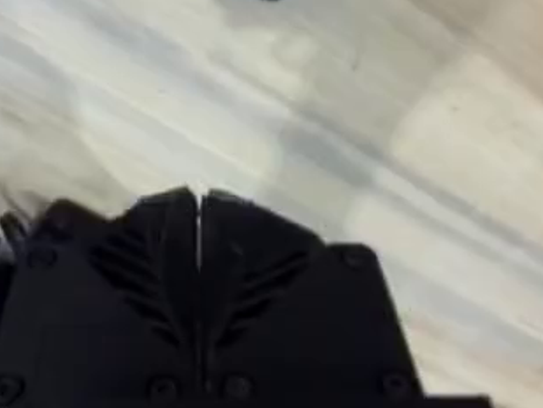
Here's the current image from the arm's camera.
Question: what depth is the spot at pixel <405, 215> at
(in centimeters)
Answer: Estimated at 43.7 cm.

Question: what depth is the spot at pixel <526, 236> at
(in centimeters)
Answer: Estimated at 45.2 cm.

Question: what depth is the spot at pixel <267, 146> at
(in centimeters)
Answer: Estimated at 39.3 cm.

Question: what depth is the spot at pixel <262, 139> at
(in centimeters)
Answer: Estimated at 38.9 cm.

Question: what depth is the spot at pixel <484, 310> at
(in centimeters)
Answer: Estimated at 51.5 cm.

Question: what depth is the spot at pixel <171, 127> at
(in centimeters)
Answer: Estimated at 38.2 cm.

